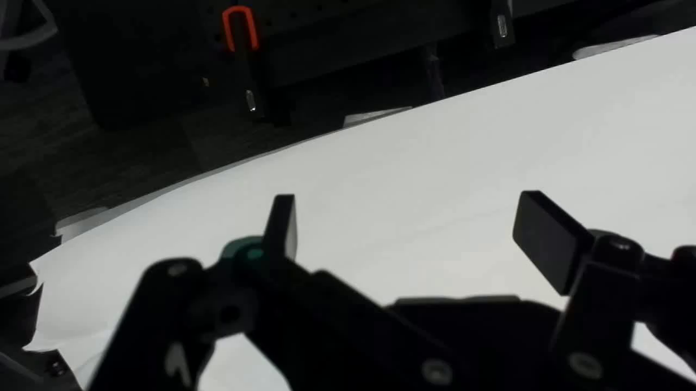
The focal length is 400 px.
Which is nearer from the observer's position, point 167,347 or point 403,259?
point 167,347

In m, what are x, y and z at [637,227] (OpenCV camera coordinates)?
(0.235, 0.025, 0.327)

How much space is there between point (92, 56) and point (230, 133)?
23.79 inches

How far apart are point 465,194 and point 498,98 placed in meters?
0.081

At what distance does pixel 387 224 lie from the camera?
13.44 inches

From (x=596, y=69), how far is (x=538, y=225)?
23.9 centimetres

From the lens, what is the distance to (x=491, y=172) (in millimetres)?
329

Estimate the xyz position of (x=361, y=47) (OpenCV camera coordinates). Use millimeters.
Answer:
(10, -140, 373)

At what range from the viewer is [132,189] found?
42.26 inches

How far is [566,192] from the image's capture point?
32.7 centimetres

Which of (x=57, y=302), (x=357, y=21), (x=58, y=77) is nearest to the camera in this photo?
(x=57, y=302)

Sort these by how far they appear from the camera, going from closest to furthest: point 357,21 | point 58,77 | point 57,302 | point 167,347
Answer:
point 167,347
point 57,302
point 357,21
point 58,77

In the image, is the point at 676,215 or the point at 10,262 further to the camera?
the point at 10,262

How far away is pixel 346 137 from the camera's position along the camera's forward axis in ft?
1.030

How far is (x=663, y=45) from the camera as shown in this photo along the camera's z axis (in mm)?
307

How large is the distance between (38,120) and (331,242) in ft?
3.651

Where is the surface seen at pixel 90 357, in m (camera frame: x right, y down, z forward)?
(-0.213, 0.132, 0.328)

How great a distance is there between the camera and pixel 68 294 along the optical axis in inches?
11.68

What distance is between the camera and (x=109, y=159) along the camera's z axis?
3.484 ft

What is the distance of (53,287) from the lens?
291 millimetres

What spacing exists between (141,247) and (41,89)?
103.9 centimetres

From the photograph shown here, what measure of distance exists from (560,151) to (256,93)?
0.273 metres

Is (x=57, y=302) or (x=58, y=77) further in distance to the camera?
(x=58, y=77)
